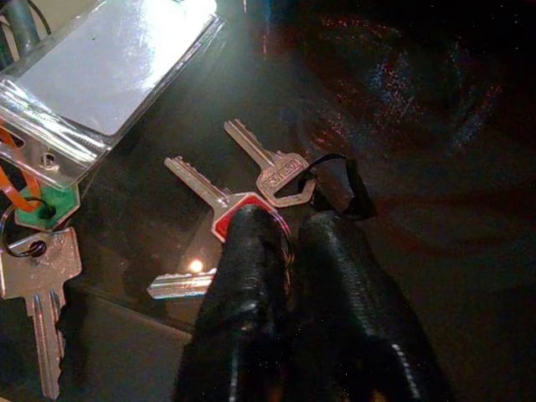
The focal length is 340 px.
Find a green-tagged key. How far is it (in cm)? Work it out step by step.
Position in the image: (40, 277)
Endpoints: (41, 232), (41, 384)
Size in the image = 384 − 232 = 152 px
Physical size ≈ 4.8 cm
Distance = focal length × physical size ÷ size in the image = 340 × 4.8 ÷ 152 = 10.7 cm
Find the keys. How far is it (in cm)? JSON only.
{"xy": [279, 173], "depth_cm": 12.3}
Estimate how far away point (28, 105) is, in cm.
13.2
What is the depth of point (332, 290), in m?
0.067
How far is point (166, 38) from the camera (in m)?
0.149
